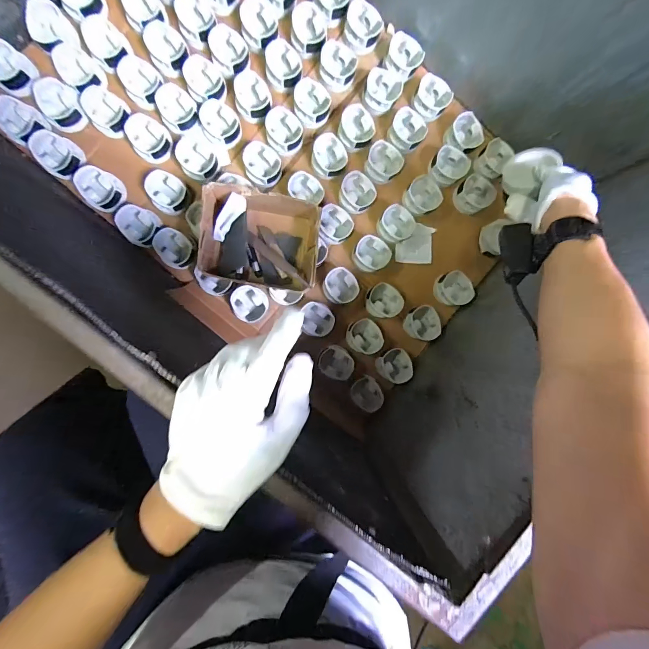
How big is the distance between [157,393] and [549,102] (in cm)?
81.6

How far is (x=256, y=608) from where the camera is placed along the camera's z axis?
0.32 meters

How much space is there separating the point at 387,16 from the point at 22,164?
0.80 metres

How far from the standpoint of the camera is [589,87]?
570 mm

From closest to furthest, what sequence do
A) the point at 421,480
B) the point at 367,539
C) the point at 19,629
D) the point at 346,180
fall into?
the point at 19,629, the point at 367,539, the point at 421,480, the point at 346,180

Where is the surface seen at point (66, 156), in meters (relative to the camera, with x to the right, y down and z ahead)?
(-0.506, -0.331, 0.660)

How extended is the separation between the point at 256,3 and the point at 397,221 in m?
0.52

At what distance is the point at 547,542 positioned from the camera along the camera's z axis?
0.20 meters

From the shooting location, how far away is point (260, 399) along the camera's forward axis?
246 millimetres

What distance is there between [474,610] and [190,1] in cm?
105.3

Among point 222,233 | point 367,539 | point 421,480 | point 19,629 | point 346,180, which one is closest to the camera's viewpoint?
point 19,629

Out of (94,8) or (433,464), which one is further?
(94,8)

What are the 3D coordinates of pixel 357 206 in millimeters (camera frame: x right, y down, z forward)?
(71, -255, 725)

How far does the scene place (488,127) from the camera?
758mm

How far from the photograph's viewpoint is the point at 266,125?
0.69 meters

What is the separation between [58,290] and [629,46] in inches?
31.48

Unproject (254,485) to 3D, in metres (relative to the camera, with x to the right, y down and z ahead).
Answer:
(-0.052, 0.119, 0.249)

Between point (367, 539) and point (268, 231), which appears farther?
point (268, 231)

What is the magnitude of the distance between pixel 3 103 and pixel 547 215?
948 millimetres

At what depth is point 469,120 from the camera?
0.73 metres

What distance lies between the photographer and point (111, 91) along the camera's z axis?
659 mm

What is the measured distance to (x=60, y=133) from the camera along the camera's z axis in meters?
0.65

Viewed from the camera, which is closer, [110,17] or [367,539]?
[367,539]
